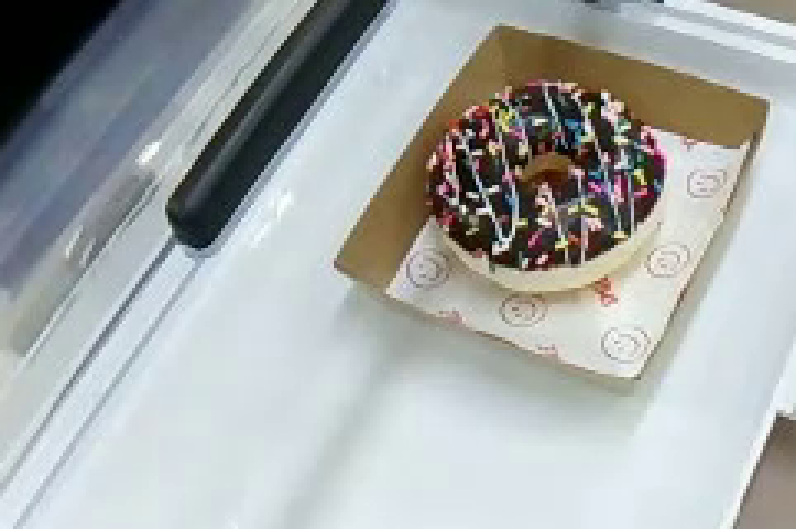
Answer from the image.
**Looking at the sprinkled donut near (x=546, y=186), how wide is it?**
Probably around 9.2 cm.

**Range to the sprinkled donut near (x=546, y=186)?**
Somewhere near 46.4 cm.

